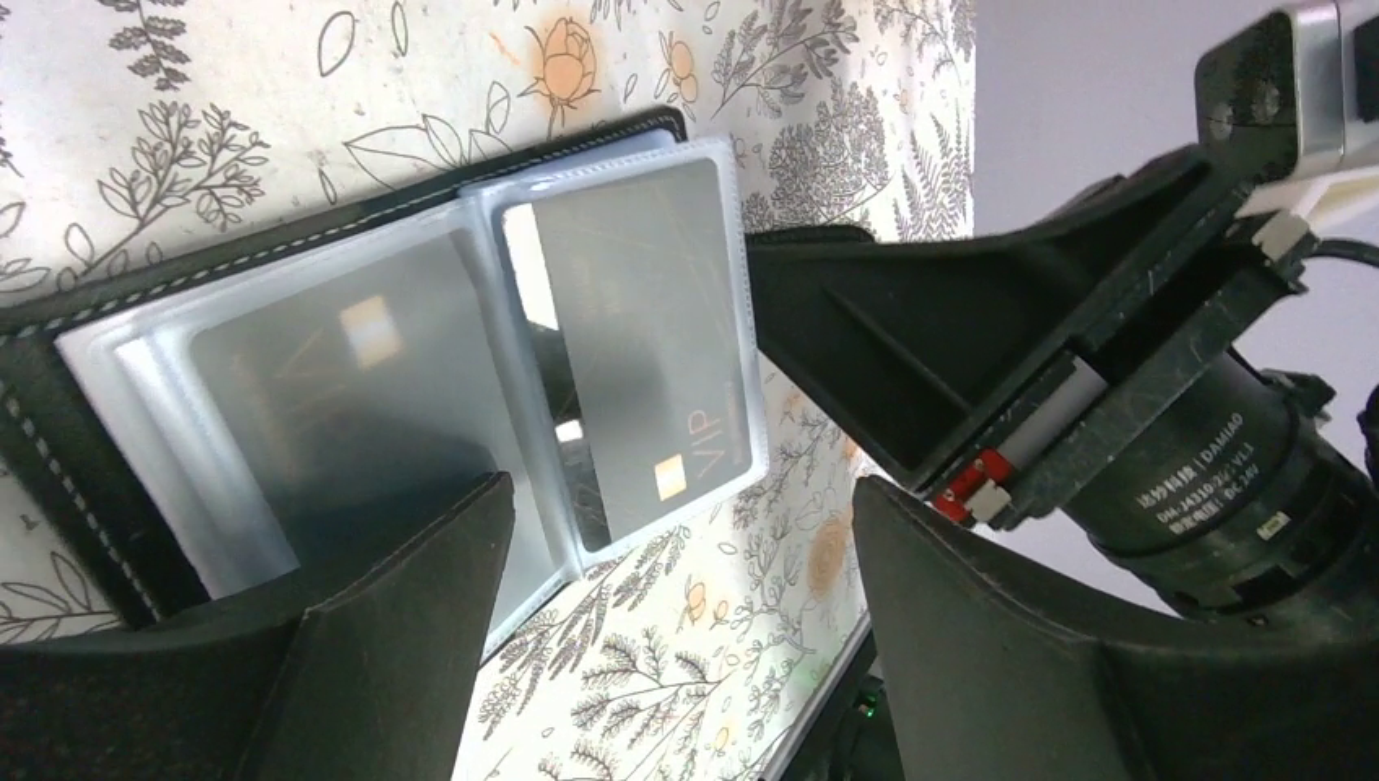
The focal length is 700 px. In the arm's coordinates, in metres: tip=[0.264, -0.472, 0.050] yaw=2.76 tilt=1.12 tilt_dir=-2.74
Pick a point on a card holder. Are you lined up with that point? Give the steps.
Card holder: at (64, 456)
Spot straight below the gripper: (590, 465)
Error right in the picture: about -0.090 m
Error up in the picture: about 0.021 m
Picture right, in the arm's axes = (cos(yaw), sin(yaw)) = (cos(2.76), sin(2.76)) = (-0.928, 0.372)
Picture up, in the arm's axes = (-sin(yaw), cos(yaw)) = (-0.372, -0.928)
Move = error right * picture right + error up * picture up = -0.090 * (-0.928, 0.372) + 0.021 * (-0.372, -0.928) = (0.076, -0.053) m
Target = tip + move = (0.264, -0.472) + (0.076, -0.053) = (0.340, -0.525) m
Distance to move = sqrt(0.076^2 + (-0.053)^2) = 0.093 m
Lined up (within 0.02 m)? 0.093 >= 0.02, so no
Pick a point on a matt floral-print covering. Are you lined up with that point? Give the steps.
Matt floral-print covering: at (208, 117)
Spot straight below the gripper: (590, 465)
Error right in the picture: about -0.066 m
Error up in the picture: about 0.068 m
Picture right, in the arm's axes = (cos(yaw), sin(yaw)) = (cos(2.76), sin(2.76)) = (-0.928, 0.372)
Picture up, in the arm's axes = (-sin(yaw), cos(yaw)) = (-0.372, -0.928)
Move = error right * picture right + error up * picture up = -0.066 * (-0.928, 0.372) + 0.068 * (-0.372, -0.928) = (0.036, -0.088) m
Target = tip + move = (0.264, -0.472) + (0.036, -0.088) = (0.300, -0.560) m
Distance to move = sqrt(0.036^2 + (-0.088)^2) = 0.095 m
Lined up (within 0.02 m)? 0.095 >= 0.02, so no
